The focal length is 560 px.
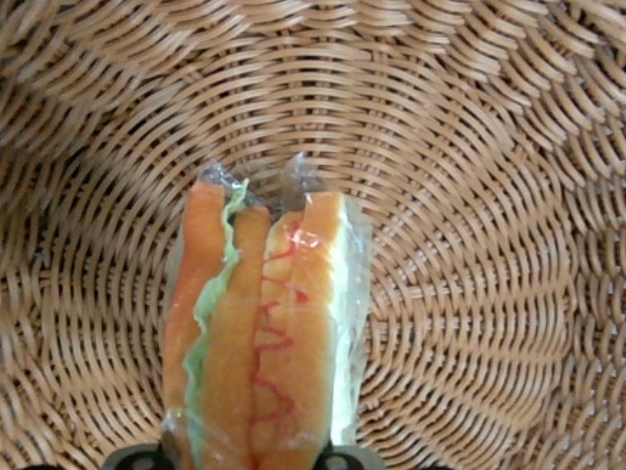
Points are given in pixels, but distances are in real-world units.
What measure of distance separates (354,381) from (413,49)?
0.399 feet

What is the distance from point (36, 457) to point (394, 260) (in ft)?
0.52

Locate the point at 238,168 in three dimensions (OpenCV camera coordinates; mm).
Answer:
(-28, -25, 206)

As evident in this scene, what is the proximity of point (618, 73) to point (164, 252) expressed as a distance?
0.543ft

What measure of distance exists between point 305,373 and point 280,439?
17 millimetres

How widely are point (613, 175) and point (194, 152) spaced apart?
151 mm

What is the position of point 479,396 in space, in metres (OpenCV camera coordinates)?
(0.068, 0.066, 0.227)

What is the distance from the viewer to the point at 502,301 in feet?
0.72

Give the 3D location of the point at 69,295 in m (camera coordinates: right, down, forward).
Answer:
(-0.094, 0.024, 0.210)

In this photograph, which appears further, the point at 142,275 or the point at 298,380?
the point at 142,275

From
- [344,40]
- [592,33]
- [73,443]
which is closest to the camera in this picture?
[592,33]

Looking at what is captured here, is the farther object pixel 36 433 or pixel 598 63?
pixel 36 433

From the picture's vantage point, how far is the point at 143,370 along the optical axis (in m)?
0.22

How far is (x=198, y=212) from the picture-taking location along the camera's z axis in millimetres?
165

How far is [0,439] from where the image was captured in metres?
0.20

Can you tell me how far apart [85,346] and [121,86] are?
0.10 metres

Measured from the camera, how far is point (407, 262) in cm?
21.5

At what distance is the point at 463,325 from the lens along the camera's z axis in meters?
0.22

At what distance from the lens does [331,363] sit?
0.453 feet

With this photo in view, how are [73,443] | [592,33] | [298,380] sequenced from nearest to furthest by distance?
[298,380] < [592,33] < [73,443]

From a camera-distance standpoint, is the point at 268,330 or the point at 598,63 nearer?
the point at 268,330

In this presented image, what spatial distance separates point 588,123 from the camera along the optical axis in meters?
0.20

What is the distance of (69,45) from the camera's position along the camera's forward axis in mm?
171
